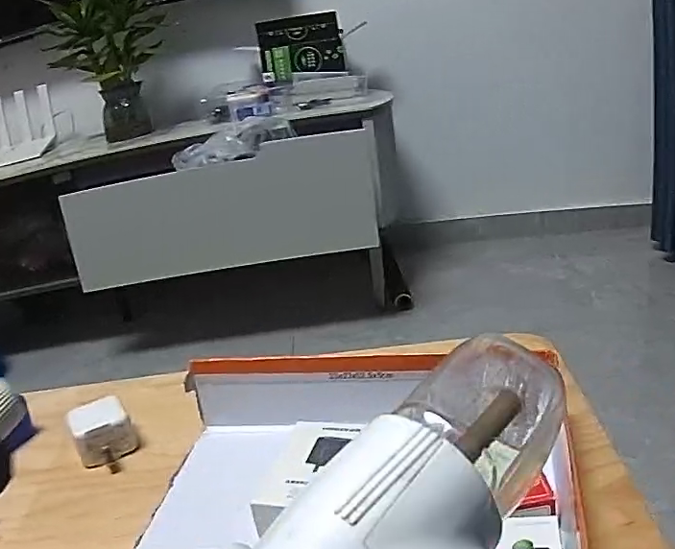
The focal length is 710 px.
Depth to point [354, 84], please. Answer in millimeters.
About 1536 mm.
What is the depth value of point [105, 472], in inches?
16.7 in or so.
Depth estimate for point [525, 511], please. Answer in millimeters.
That's 315 mm.
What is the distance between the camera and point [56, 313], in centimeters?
Depth: 178.4 cm.
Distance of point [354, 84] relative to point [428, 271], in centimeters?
Just about 48.7 cm.
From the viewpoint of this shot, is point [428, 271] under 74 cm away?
Nope.
